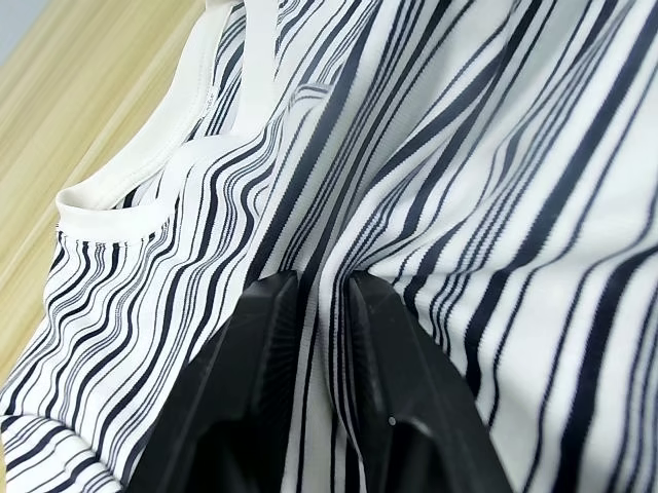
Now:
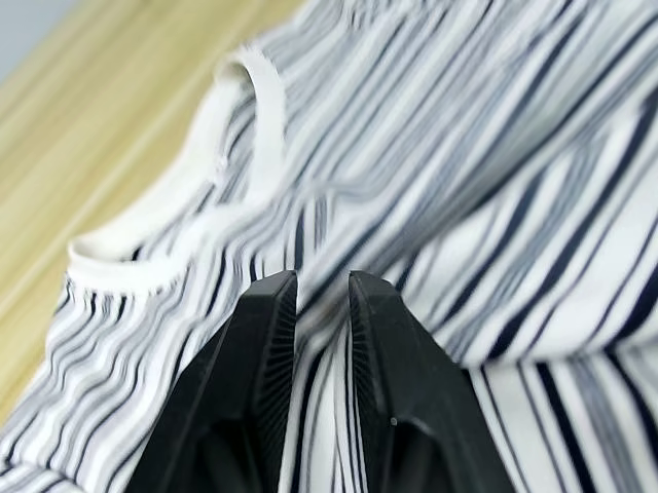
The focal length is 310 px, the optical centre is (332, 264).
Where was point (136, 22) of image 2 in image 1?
out of view
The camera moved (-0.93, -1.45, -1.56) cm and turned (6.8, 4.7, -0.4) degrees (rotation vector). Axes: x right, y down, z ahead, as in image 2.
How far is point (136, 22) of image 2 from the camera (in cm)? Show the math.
Same point in image 1: out of view, so can't triangulate
Depth ≈ 35.8 cm
